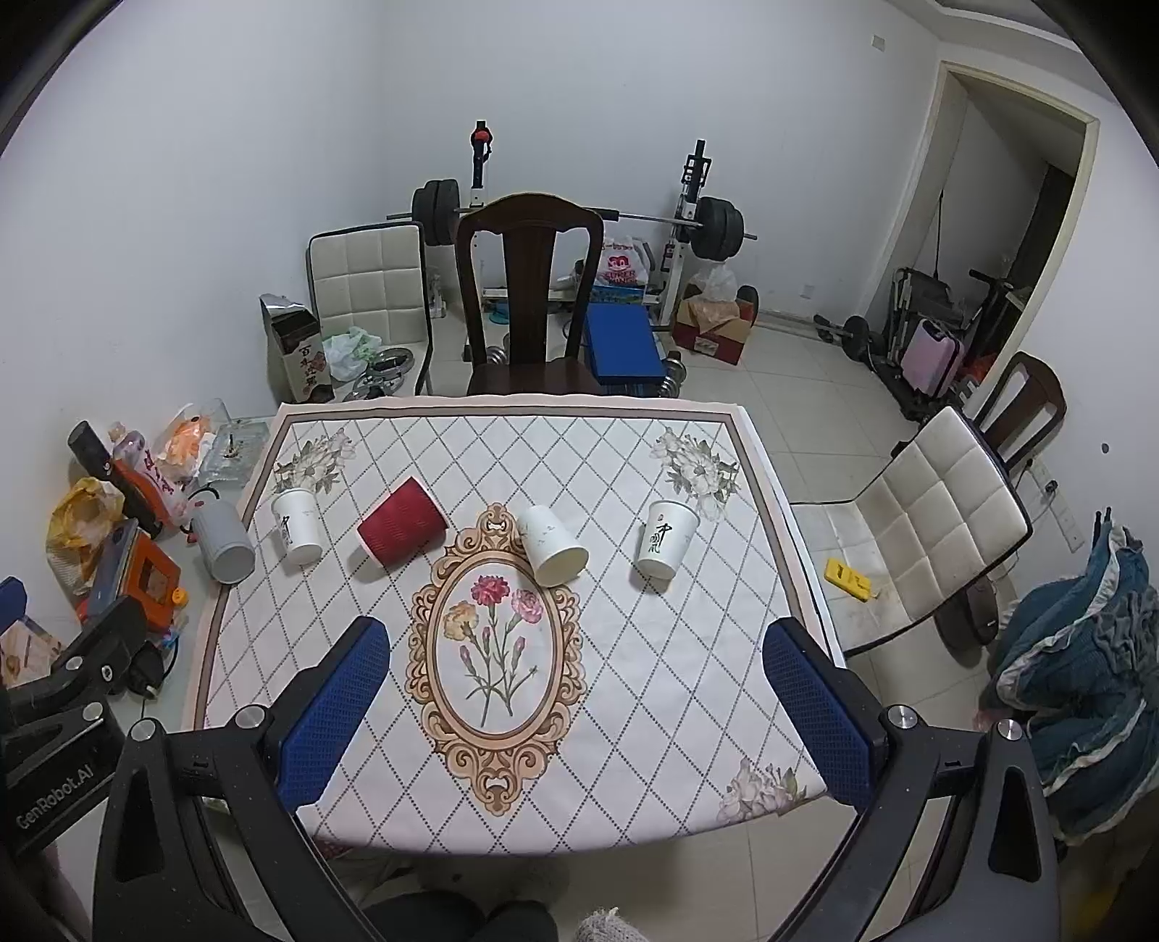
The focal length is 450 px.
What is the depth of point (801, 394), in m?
2.09
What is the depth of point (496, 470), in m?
0.67
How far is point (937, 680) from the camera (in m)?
1.14
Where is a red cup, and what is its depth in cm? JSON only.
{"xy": [400, 529], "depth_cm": 52.0}
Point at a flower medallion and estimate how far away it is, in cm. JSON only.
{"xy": [493, 653], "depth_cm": 49.5}
